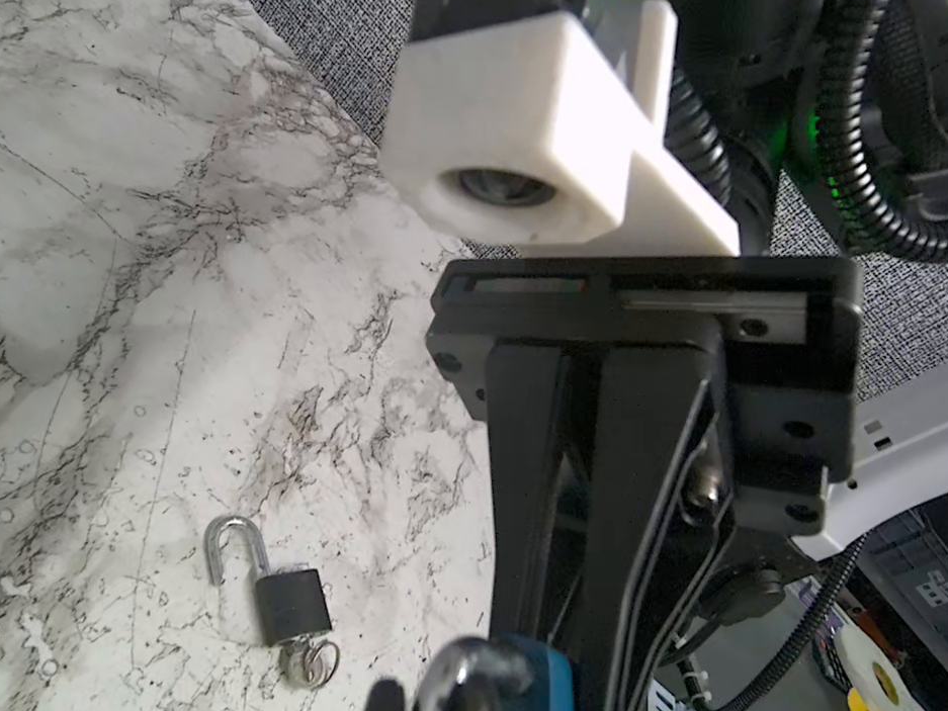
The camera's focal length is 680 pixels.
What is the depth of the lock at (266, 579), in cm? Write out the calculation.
Physical size ≈ 8.7 cm
Edges: (219, 518), (336, 669)
Size in the image = sqrt((336 - 219)^2 + (669 - 518)^2) = 191 px
Depth = focal length * physical size / size in the image = 680 * 8.7 / 191 = 31.0 cm
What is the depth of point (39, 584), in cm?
25.5
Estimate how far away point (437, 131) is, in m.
0.100
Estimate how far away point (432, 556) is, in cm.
40.8
